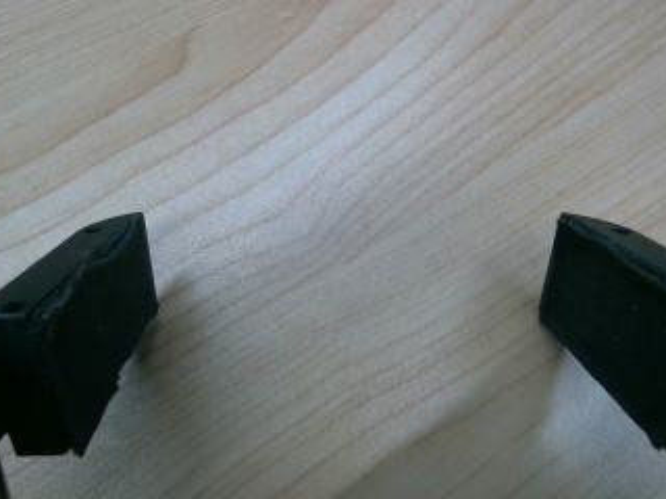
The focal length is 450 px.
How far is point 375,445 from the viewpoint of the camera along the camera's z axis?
0.288ft

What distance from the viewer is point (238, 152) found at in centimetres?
11.3

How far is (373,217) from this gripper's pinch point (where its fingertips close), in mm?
11

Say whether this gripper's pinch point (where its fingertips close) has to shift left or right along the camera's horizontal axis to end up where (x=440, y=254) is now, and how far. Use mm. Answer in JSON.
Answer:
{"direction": "right", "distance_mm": 19}

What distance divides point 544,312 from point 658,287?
3.1 cm

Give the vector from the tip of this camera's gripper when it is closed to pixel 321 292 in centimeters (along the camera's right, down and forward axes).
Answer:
(-0.8, 0.7, -1.2)

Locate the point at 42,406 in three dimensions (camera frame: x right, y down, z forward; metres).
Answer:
(-0.039, 0.021, 0.059)

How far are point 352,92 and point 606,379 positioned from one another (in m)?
0.089

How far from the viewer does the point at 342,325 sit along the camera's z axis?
0.318 feet

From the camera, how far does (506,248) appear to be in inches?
4.16

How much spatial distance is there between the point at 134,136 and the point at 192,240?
35mm

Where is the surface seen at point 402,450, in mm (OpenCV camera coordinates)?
(13, 39, 88)

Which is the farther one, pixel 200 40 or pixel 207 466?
pixel 200 40

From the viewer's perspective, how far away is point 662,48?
13.3 centimetres

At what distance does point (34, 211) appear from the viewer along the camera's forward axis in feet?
0.342

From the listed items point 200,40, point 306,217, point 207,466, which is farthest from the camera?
point 200,40

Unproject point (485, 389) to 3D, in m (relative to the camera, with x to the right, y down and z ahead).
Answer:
(0.031, 0.029, 0.093)

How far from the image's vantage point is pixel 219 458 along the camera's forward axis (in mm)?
85

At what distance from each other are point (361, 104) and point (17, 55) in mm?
98

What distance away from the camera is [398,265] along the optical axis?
0.103 m

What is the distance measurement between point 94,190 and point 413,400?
0.088m

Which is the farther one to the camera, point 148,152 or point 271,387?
point 148,152

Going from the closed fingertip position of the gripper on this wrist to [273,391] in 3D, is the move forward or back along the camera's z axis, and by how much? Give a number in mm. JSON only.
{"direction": "back", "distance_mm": 21}

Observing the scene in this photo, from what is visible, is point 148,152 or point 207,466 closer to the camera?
point 207,466

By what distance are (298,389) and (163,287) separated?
37mm

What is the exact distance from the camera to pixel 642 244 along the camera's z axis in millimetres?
77

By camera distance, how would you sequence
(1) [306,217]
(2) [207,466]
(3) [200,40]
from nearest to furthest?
1. (2) [207,466]
2. (1) [306,217]
3. (3) [200,40]
